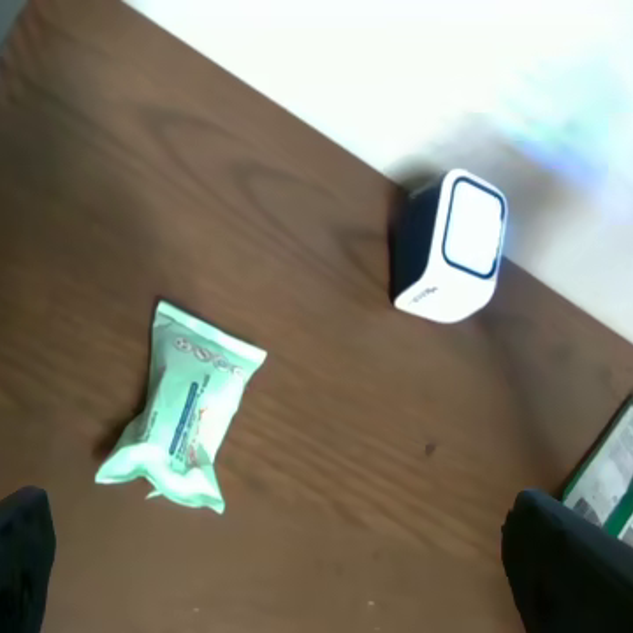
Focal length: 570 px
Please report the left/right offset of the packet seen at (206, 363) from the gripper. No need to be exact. Around 5 cm left.
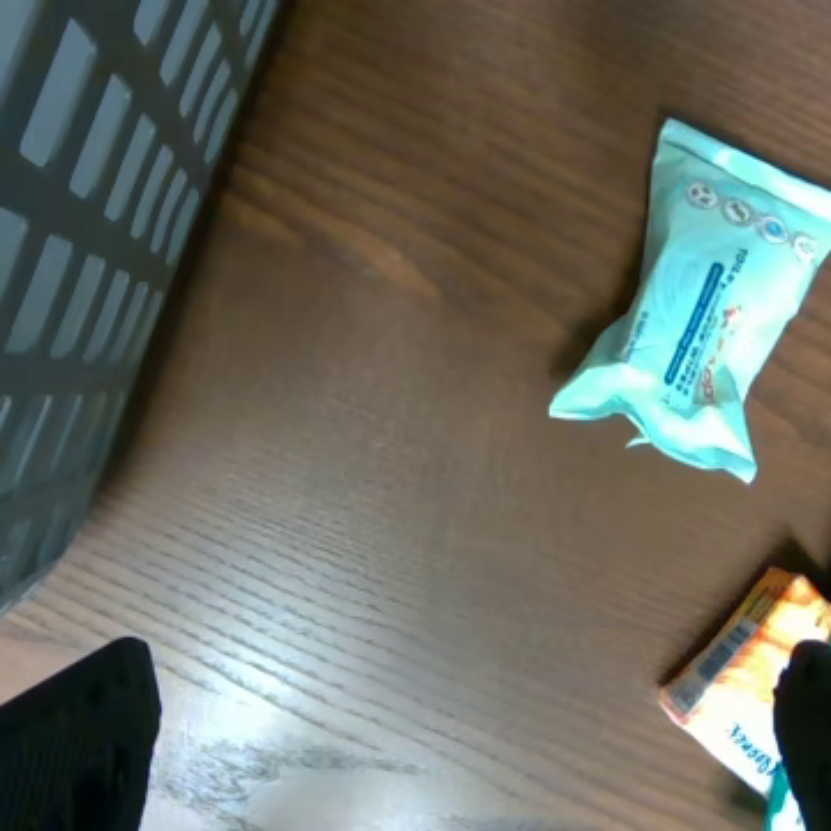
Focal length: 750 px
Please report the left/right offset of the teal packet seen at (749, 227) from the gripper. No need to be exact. Around 11 cm right.
